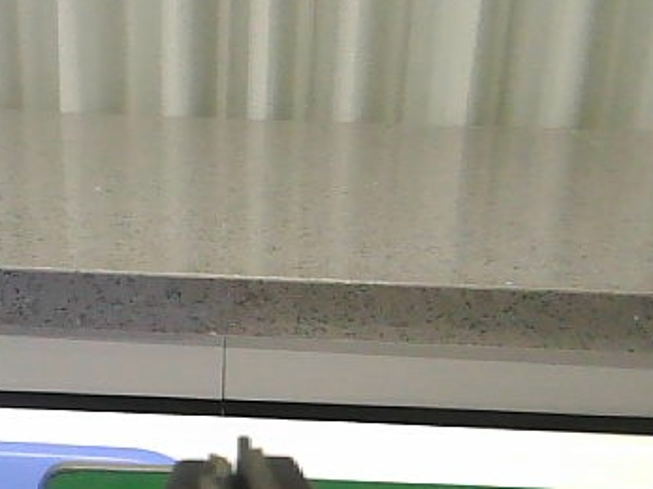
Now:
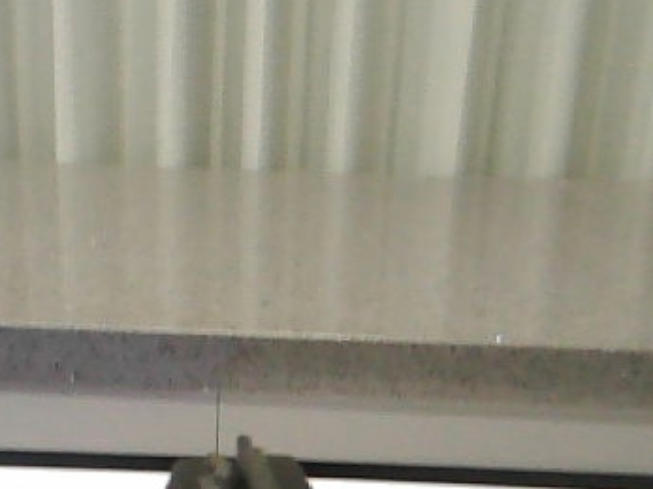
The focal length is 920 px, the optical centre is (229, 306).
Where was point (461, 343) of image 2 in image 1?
[472, 285]
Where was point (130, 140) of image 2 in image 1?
[135, 89]
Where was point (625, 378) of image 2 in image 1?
[637, 322]
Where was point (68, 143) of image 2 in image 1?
[72, 92]
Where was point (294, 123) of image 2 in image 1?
[301, 71]
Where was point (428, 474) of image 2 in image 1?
[435, 419]
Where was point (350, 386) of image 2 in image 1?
[359, 329]
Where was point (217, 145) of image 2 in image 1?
[223, 94]
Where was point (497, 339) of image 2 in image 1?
[508, 283]
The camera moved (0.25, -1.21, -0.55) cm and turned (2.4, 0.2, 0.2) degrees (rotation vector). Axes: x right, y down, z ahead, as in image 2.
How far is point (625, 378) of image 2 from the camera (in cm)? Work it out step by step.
Same point in image 1: (637, 322)
Lens distortion: small
Corrected for the turn = (637, 322) rotated by (-2.4, -0.2, -0.2) degrees = (634, 359)
Disparity in y = 359 - 378 = -19 px
Pixels from centre = 359 - 306 = 53 px
Depth = (focal length · move down - pixels from centre · move ahead) / disparity = (920 · (-1.21) - 53 · (-0.55)) / (-19) = (-1113.2 - (-29.15)) / (-19) = -1084.05 / (-19) = 57.1 cm
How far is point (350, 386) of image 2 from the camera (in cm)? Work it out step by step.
Same point in image 1: (359, 329)
Lens distortion: small
Corrected for the turn = (359, 329) rotated by (-2.4, -0.2, -0.2) degrees = (356, 367)
Disparity in y = 367 - 386 = -19 px
Pixels from centre = 367 - 306 = 61 px
Depth = (focal length · move down - pixels from centre · move ahead) / disparity = (920 · (-1.21) - 61 · (-0.55)) / (-19) = (-1113.2 - (-33.55)) / (-19) = -1079.65 / (-19) = 56.8 cm
